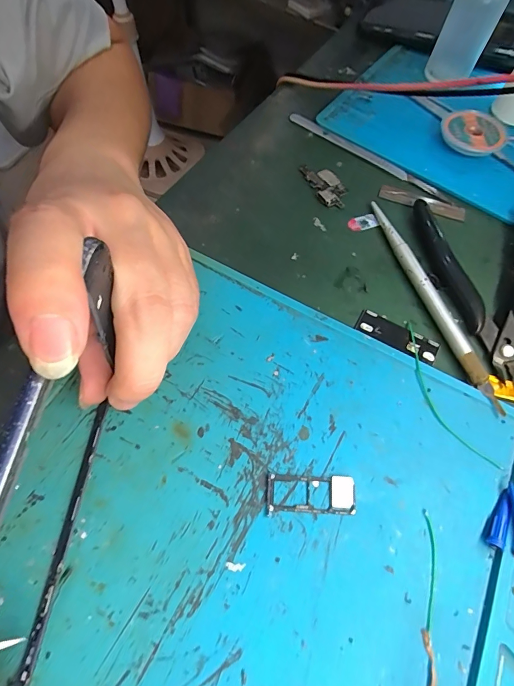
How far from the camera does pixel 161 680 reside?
13.6 cm

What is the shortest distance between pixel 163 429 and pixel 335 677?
115 millimetres

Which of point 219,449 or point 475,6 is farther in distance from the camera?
point 475,6

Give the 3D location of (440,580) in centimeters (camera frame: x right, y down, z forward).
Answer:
(7.4, 9.6, 15.5)

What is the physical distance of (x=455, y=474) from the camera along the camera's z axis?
0.174 metres

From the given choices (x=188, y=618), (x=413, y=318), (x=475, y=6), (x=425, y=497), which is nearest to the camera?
(x=188, y=618)

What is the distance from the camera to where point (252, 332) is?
0.201 m

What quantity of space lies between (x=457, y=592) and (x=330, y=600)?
0.171ft

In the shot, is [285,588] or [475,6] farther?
[475,6]

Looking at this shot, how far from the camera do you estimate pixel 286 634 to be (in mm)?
144

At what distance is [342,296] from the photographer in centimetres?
21.8

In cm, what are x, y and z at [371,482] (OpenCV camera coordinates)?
(5.1, 6.2, 17.0)

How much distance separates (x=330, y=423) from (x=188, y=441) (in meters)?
0.067

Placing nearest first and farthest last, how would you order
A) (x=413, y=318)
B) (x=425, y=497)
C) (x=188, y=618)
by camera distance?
(x=188, y=618)
(x=425, y=497)
(x=413, y=318)

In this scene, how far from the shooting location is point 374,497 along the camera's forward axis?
0.550 ft

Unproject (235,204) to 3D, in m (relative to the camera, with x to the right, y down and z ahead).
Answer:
(-0.014, -0.087, 0.242)

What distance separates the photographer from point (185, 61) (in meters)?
1.280

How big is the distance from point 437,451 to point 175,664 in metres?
0.137

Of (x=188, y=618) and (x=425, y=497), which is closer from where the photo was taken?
(x=188, y=618)

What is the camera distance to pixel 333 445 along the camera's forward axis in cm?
17.7

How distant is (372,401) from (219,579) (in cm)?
10.3

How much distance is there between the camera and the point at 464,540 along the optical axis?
0.533 feet

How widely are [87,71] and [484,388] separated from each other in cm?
34.9
